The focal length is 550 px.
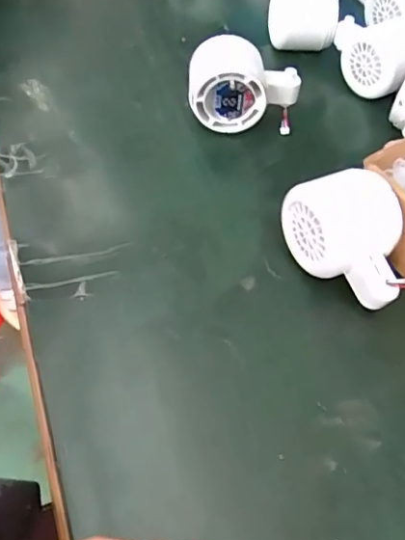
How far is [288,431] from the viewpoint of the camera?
28.3 centimetres

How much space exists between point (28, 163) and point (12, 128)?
3.8 cm

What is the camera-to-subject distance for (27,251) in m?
0.33

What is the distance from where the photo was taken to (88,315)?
309 mm

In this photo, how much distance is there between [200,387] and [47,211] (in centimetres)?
15.5

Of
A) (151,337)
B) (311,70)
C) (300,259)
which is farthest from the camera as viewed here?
(311,70)

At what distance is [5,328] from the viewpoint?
115.8 cm

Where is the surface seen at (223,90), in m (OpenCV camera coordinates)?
(0.015, -0.134, 0.398)

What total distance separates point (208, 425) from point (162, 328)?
60mm

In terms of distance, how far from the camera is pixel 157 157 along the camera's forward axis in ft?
1.35

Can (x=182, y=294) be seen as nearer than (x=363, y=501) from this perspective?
No

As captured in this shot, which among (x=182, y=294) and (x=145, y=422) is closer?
(x=145, y=422)

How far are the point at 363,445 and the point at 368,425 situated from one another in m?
0.01

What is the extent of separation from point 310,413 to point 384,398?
0.04m

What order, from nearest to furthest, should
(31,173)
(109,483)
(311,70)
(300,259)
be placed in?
(109,483) → (300,259) → (31,173) → (311,70)

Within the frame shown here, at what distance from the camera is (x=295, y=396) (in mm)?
295

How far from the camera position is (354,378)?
0.30 m

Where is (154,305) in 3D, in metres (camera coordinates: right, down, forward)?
(-0.027, 0.020, 0.318)

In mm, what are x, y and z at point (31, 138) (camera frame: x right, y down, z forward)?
(-125, -97, 400)

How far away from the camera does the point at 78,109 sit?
429 millimetres

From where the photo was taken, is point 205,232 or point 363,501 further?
point 205,232

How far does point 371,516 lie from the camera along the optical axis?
10.24 inches

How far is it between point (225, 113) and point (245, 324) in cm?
17.9
